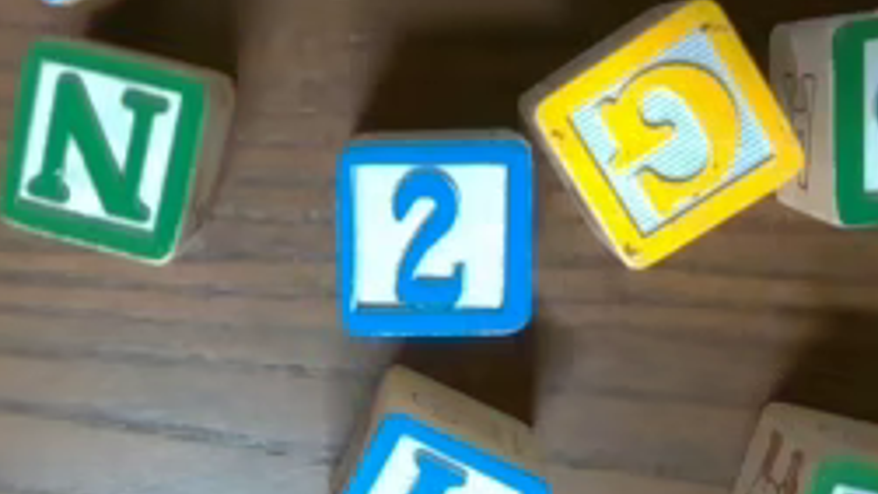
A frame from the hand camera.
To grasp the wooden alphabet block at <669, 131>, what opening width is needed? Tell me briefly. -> Measured across, the wooden alphabet block at <669, 131> comes to 1.2 inches.
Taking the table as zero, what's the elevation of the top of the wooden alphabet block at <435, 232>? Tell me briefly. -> The top of the wooden alphabet block at <435, 232> is 1.2 inches above the table.
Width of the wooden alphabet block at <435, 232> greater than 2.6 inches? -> no
